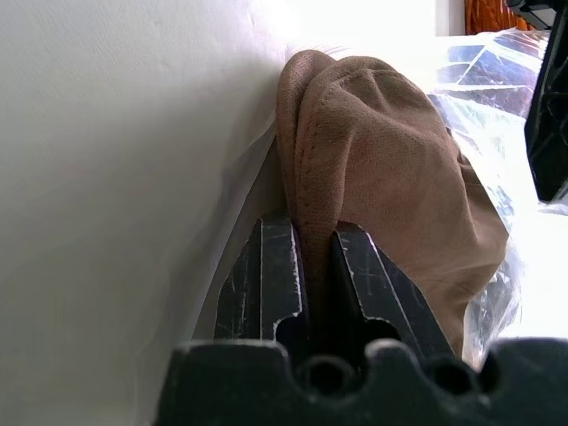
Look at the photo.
I'd like to know how much farther point (403, 223) is than point (256, 273) from where the camera is. Roughly is fine. Spell it out.
Answer: Two inches.
What's nearer the camera in this picture, point (225, 62) or point (60, 68)?
Answer: Point (60, 68).
Is the camera more than 5 inches away from point (317, 268)? Reply YES or NO.
Answer: NO.
Let me check the distance from point (334, 221) to point (256, 273). Roughly is fine. Spell it out.
Answer: One inch.
For this image, determine the depth of point (346, 231). Roughly is fine. Spell it out.
Answer: Three inches.
What's the straight distance from point (346, 231) over to point (225, 62)? Roughly is fine. Spell it out.
Answer: Two inches.
